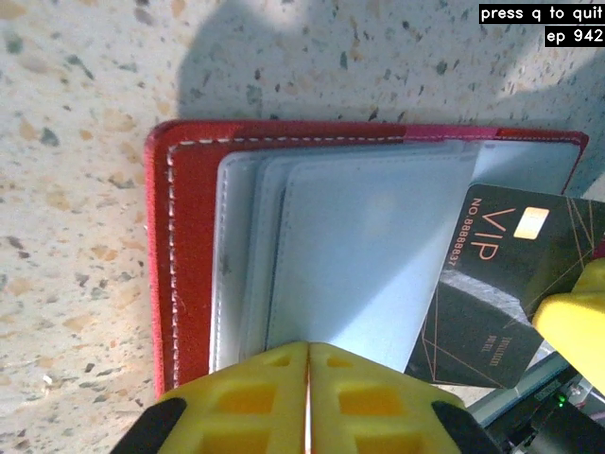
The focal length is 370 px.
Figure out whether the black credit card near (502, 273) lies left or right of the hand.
right
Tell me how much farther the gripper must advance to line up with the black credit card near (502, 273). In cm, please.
4.0
